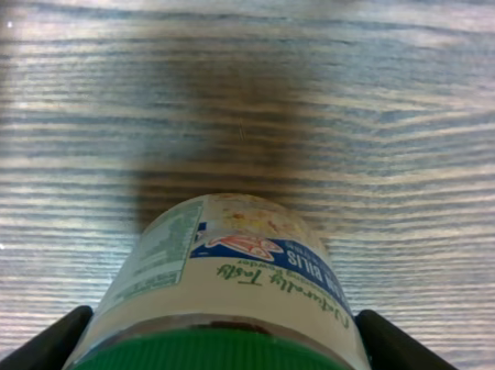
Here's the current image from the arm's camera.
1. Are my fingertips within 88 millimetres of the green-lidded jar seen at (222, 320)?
yes
